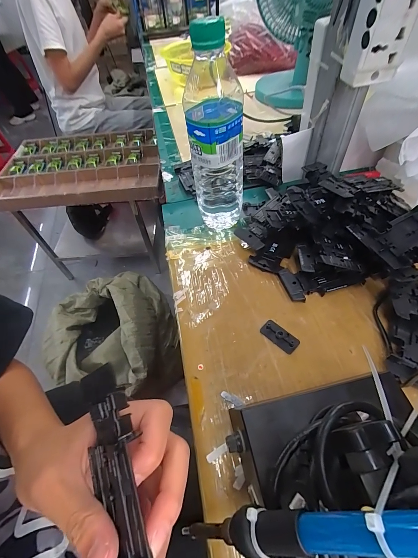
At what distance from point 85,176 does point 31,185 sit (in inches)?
8.30

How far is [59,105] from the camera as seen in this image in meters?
1.124

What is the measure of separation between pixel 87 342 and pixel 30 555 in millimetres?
597

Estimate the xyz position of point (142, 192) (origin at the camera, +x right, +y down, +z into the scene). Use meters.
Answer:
(-0.232, -0.300, 0.901)

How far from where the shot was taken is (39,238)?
3.695 ft

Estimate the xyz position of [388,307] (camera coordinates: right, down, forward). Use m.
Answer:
(0.202, 0.032, 0.292)

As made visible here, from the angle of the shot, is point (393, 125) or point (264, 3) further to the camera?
point (264, 3)

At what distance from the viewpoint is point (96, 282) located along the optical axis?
88.0 cm

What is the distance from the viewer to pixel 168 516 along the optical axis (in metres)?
0.121

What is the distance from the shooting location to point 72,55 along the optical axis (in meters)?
1.028

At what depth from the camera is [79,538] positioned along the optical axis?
0.389ft

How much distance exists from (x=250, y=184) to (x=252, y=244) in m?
0.154

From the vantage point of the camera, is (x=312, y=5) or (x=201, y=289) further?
(x=312, y=5)

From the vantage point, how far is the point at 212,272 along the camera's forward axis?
0.345 m

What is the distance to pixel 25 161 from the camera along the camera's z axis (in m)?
1.048

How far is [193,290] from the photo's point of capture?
0.330 m

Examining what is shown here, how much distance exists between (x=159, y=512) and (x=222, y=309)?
207 millimetres

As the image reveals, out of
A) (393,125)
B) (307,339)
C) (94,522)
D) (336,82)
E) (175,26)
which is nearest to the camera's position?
(94,522)

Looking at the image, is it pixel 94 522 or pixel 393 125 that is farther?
pixel 393 125

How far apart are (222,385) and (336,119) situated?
0.363m

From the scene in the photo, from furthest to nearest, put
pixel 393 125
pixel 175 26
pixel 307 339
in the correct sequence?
pixel 175 26 → pixel 393 125 → pixel 307 339

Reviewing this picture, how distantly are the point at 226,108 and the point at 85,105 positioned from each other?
45.78 inches

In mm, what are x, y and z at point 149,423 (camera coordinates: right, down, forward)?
(-33, 79, 142)
